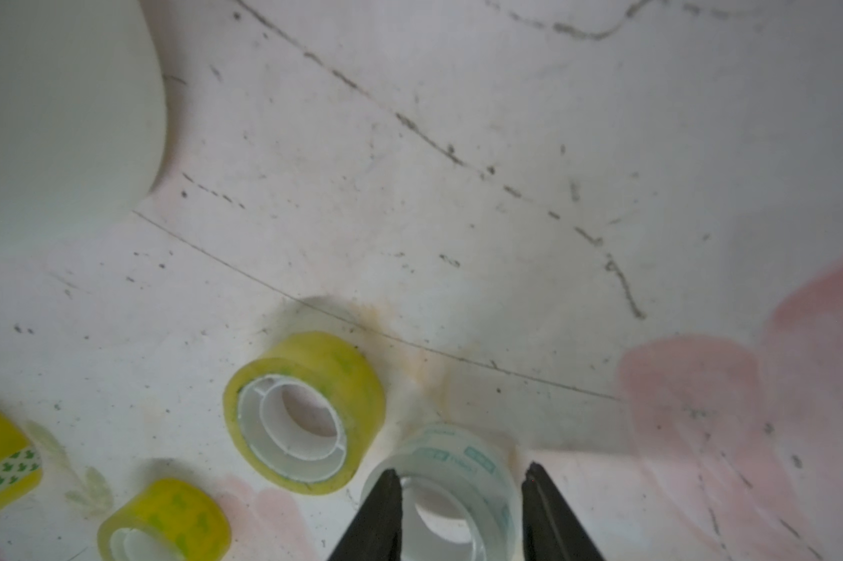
Input: would the yellow tape roll at (312, 379) be more than 11cm across
(A) Yes
(B) No
Output: B
